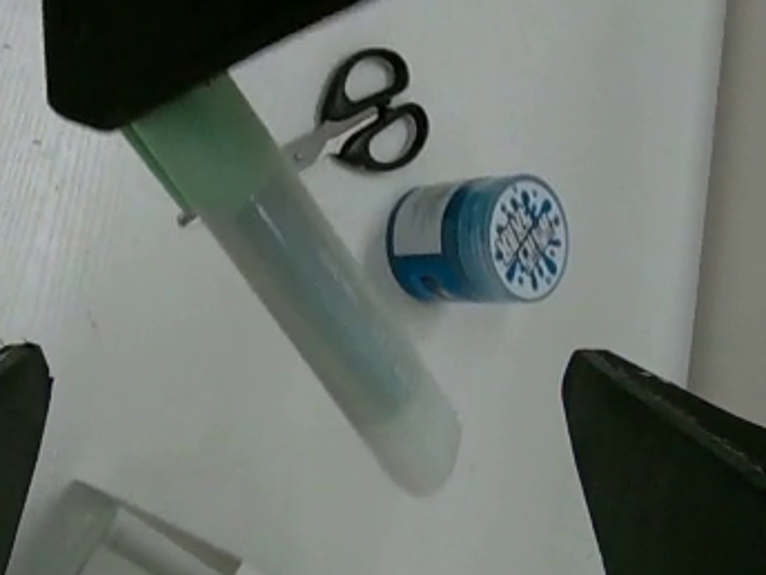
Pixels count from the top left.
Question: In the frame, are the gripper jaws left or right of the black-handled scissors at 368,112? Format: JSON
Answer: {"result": "left"}

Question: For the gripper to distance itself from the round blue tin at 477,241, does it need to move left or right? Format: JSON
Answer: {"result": "left"}

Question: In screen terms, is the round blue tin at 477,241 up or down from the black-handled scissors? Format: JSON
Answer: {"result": "down"}

